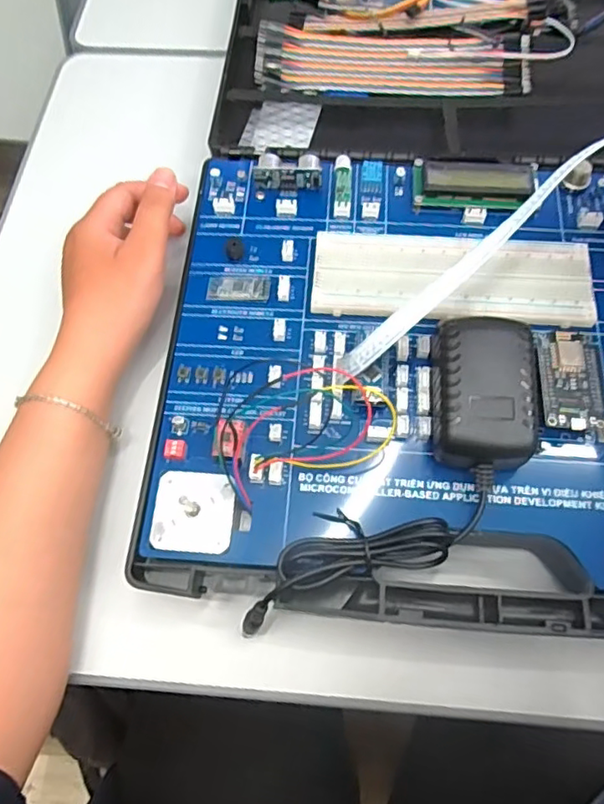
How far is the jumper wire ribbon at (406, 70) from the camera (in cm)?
45.1
